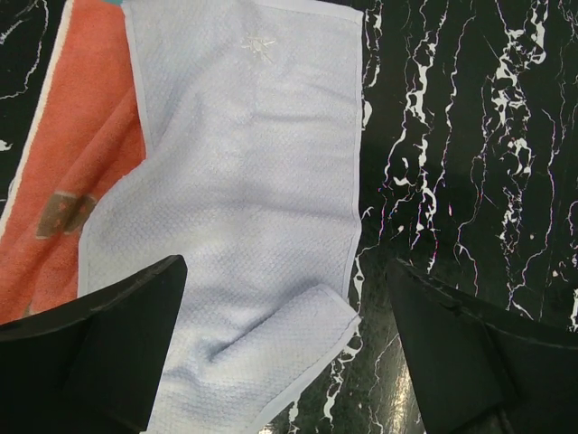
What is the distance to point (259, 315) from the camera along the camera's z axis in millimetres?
321

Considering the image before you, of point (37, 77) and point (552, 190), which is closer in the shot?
point (37, 77)

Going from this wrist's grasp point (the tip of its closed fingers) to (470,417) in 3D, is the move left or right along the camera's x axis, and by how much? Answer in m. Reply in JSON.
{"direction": "right", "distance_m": 0.044}

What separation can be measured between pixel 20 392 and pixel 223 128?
0.945 feet

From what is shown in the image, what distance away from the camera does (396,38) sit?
368 millimetres

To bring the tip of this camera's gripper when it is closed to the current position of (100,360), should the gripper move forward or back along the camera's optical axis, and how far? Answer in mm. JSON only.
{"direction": "back", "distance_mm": 66}

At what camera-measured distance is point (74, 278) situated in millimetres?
282

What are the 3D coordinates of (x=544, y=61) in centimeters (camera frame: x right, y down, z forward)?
(29.1, -18.2, 40.0)

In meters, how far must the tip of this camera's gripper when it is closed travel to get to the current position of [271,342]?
0.176

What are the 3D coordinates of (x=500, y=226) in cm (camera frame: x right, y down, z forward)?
(22.6, 0.7, 37.4)

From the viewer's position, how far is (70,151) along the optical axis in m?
0.302

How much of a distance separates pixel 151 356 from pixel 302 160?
0.837 feet

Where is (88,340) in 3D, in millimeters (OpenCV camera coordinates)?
(-45, 27, 78)

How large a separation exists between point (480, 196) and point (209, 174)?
28.2cm

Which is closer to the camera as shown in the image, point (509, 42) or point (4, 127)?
point (4, 127)

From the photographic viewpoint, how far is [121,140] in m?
0.300

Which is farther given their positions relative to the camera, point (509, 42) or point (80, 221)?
point (509, 42)

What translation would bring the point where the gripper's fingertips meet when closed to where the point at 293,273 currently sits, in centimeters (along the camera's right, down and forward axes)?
(0.5, 3.1, 18.2)

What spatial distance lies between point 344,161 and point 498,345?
0.288 m

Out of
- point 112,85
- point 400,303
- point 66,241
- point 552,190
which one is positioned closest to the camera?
point 400,303

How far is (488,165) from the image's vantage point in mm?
377

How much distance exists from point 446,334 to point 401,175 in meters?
0.284

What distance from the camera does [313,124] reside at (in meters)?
0.344

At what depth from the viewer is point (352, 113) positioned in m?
0.352

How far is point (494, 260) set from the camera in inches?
14.57

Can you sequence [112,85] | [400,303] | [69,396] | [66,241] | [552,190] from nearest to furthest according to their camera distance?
[69,396]
[400,303]
[66,241]
[112,85]
[552,190]

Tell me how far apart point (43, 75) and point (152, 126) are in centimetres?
10.7
